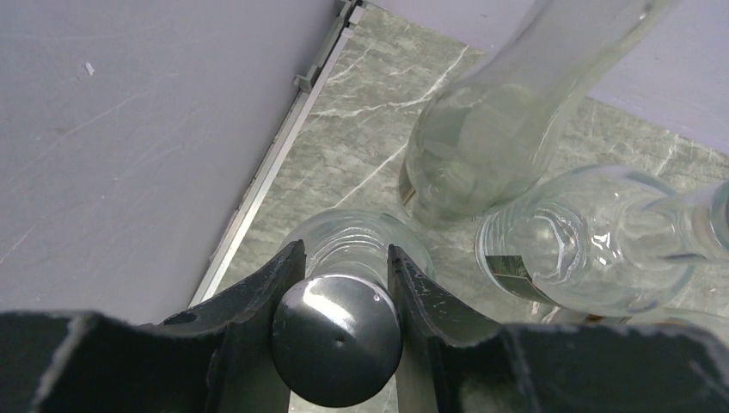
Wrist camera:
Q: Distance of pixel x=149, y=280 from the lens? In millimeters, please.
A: About 293 millimeters.
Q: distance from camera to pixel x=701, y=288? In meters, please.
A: I'd estimate 0.341 meters.
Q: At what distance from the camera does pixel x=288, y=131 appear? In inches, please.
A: About 15.5 inches.
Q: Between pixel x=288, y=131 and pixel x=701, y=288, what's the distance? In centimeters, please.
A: Just about 42.6 centimeters.
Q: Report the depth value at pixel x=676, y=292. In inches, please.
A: 7.9 inches from the camera.
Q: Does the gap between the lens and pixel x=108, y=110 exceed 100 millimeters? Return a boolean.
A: True
